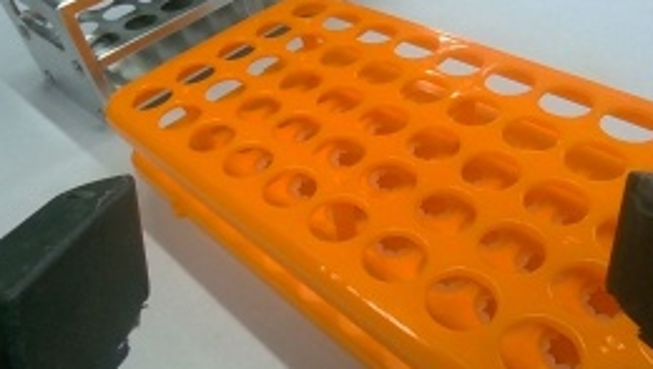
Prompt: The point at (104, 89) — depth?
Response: About 0.284 m

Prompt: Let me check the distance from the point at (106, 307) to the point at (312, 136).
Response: About 0.129 m

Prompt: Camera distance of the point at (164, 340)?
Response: About 0.199 m

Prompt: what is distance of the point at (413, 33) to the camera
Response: About 0.236 m

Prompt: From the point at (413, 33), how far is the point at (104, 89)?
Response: About 0.159 m

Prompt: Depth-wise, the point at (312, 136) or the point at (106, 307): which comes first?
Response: The point at (106, 307)

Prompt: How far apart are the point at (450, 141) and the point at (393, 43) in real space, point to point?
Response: About 0.066 m

